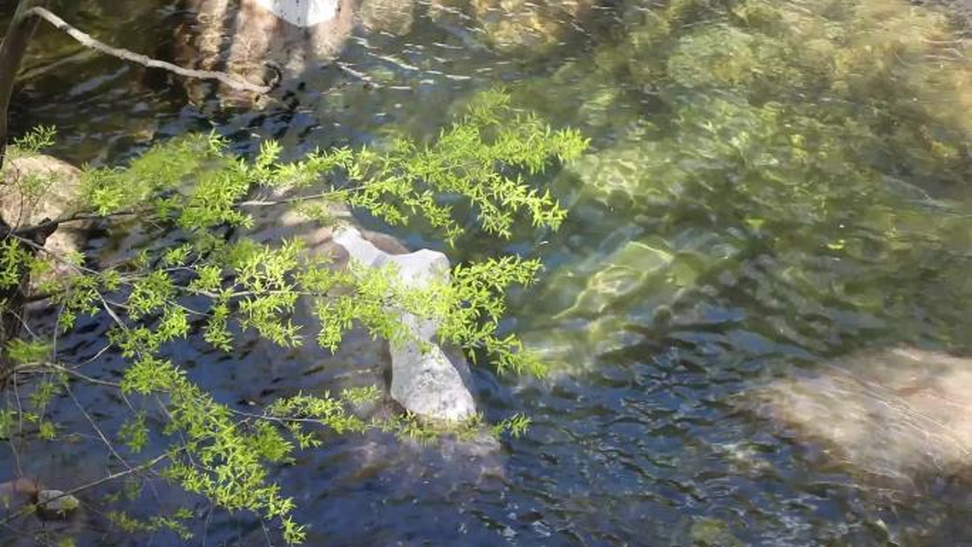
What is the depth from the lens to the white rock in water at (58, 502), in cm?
553.5
